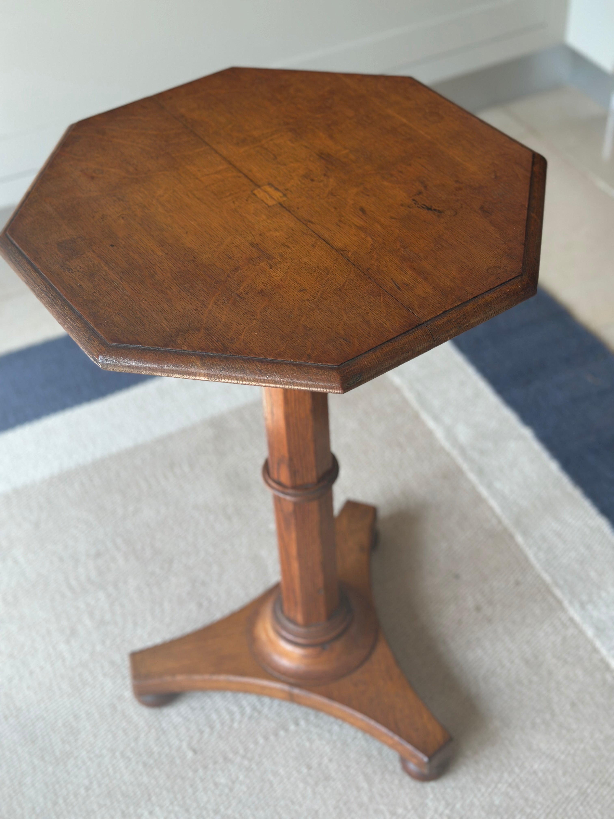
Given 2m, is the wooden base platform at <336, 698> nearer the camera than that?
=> Yes.
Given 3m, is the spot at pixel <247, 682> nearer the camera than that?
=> Yes.
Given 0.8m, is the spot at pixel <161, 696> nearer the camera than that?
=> No.
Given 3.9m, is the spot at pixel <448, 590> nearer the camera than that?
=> Yes.
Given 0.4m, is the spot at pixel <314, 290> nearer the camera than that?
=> No.
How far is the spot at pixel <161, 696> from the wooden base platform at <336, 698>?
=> ~213mm.
